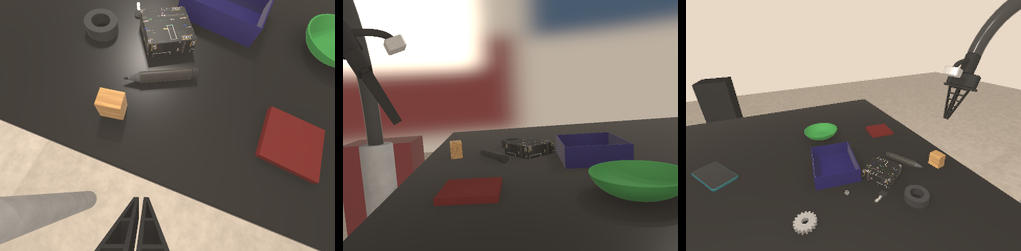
Compare the tile at (292, 144) with the tray at (227, 22): which one is closer to the camera? Format: JSON
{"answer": "tile"}
Estimate how far the block at (111, 103) lies from the box at (167, 31) in the physical scene. Report lengths in centimetres. Format: JSON
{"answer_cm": 16.3}
Check whether the distance from the camera to the box at (167, 31) exceeds 70 cm. Format: JSON
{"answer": false}
Depth reading at the marker at (165, 75)? Report lengths in centimetres. Format: JSON
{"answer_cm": 26.6}
quick q: the key at (137, 10) under 53 cm from the cam? Format: JSON
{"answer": true}
Which one is farther, camera-wise: the block at (111, 103) or point (250, 147)? Format: JSON
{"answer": "point (250, 147)"}
